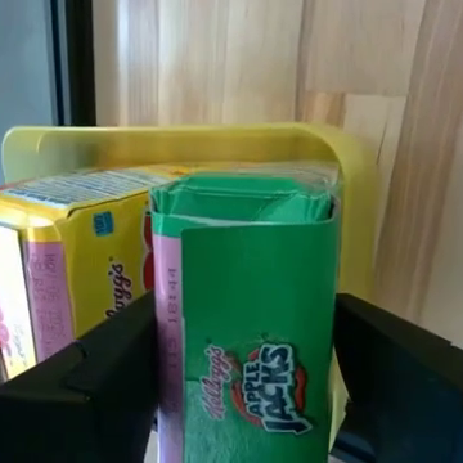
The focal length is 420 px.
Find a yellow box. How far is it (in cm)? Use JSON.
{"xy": [75, 257], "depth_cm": 11.5}
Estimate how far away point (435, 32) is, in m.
0.157
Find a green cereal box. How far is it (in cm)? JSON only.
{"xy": [248, 296], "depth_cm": 7.5}
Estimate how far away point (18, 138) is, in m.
0.213
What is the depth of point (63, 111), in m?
0.265
